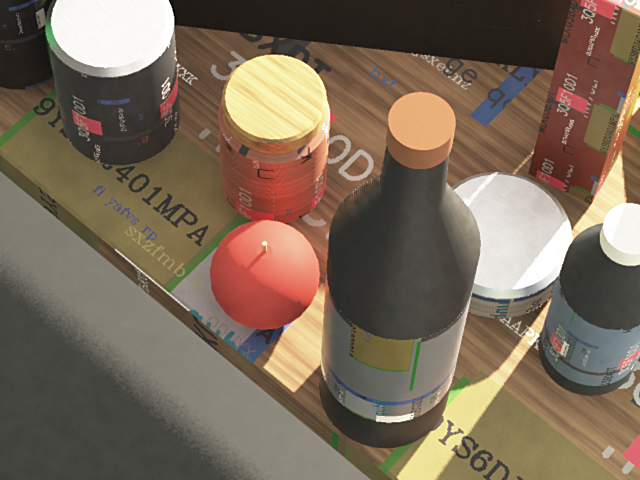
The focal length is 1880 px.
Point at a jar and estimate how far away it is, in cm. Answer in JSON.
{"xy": [273, 139], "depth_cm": 106.3}
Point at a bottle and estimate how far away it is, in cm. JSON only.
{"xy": [398, 285], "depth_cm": 91.1}
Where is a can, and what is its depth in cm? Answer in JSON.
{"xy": [514, 243], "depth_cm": 110.9}
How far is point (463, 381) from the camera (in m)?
1.106
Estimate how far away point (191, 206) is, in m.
1.155
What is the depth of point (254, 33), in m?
1.213
